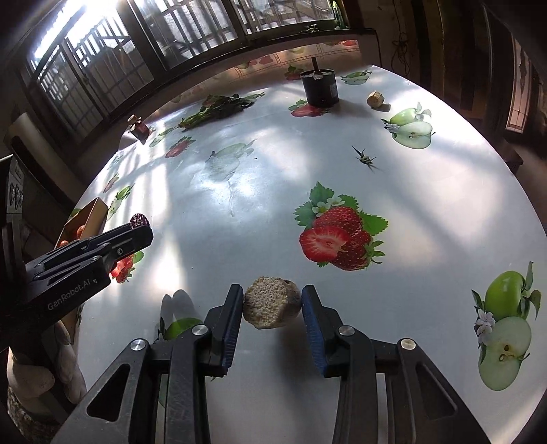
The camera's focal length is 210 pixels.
> From this vantage point, how far off is the rough beige chunk near 271,302 (meters)?
0.110 meters
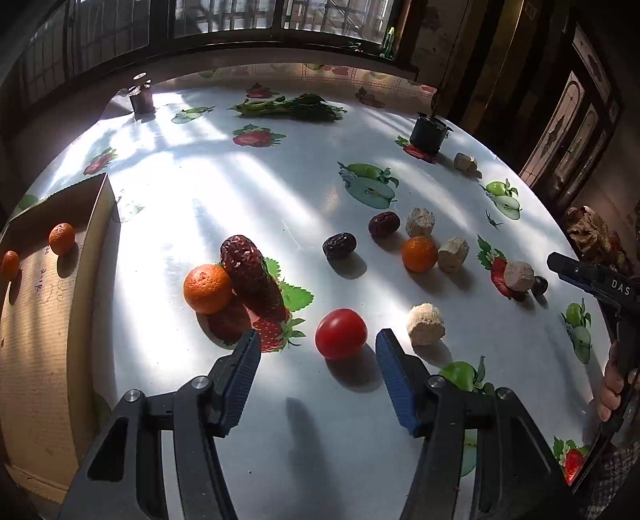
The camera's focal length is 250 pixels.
> From this vantage point, how far off is the orange near 207,288 (meters)?
0.138 meters
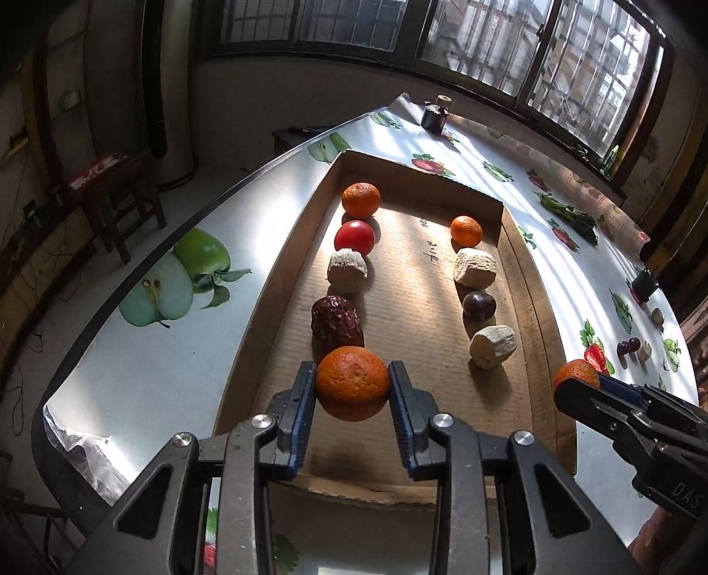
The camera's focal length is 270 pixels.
> From this vantage point, how far off is pixel 143,341 (meters)?
0.132 meters
